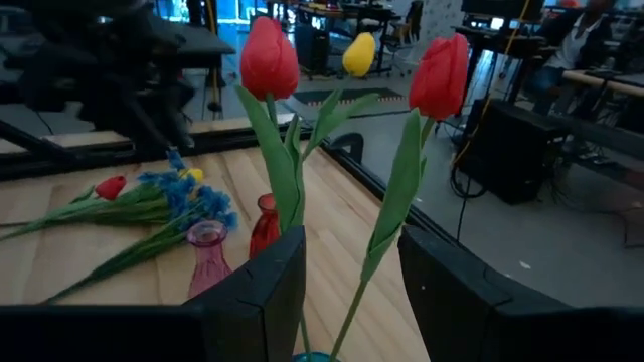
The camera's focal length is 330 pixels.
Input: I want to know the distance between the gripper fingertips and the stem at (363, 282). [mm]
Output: 117 mm
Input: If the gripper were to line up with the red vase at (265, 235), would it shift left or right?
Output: left
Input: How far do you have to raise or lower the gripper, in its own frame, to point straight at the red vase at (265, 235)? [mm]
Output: down: 149 mm
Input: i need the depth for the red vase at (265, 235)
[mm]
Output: 407 mm
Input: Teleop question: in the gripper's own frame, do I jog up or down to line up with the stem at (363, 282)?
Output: down
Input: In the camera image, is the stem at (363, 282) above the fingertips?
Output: no
